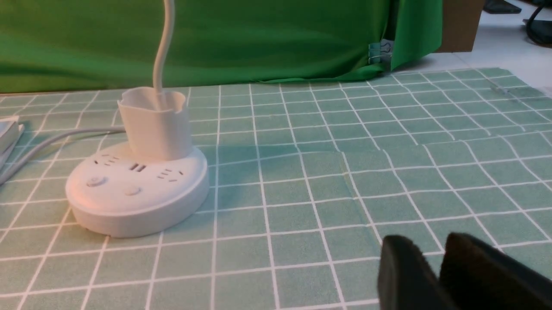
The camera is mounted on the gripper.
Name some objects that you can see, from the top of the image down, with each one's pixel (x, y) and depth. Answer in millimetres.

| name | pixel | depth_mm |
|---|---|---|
| brown cardboard box | [461, 18] | 717 |
| green cloth | [49, 45] | 586 |
| white power adapter | [149, 183] | 368 |
| white round power strip | [114, 192] | 358 |

